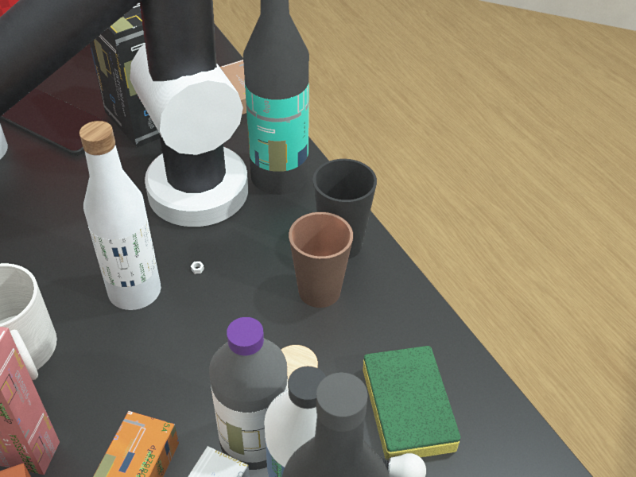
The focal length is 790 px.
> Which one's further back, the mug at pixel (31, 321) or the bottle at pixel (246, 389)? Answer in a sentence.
For the mug at pixel (31, 321) versus the bottle at pixel (246, 389), the deeper object is the mug.
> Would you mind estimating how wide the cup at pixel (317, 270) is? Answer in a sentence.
Edge to edge, the cup at pixel (317, 270) spans 5.8cm.
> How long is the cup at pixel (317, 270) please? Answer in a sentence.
A ruler laid along the cup at pixel (317, 270) would read about 10.7cm.
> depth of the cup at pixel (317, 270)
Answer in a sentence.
The cup at pixel (317, 270) appears at a camera distance of 82.9cm.
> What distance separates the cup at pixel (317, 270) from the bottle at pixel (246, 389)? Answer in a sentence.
The real-world distance between the cup at pixel (317, 270) and the bottle at pixel (246, 389) is approximately 20.3cm.
